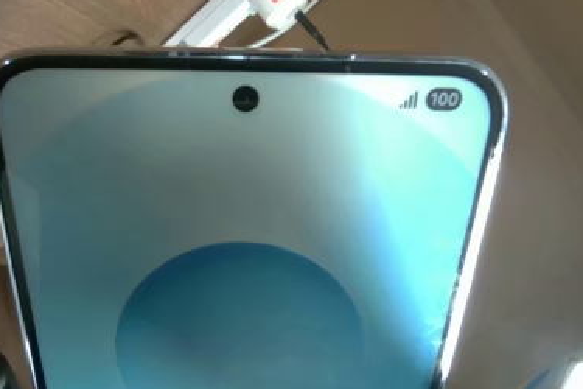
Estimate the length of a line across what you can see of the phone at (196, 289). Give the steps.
Physical span ≈ 7.0 cm
Opposite edges: (14, 289), (467, 289)
Span in pixels = 467 − 14 = 453 px
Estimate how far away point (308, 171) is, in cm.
7.0
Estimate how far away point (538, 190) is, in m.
0.862
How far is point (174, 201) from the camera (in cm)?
7.2
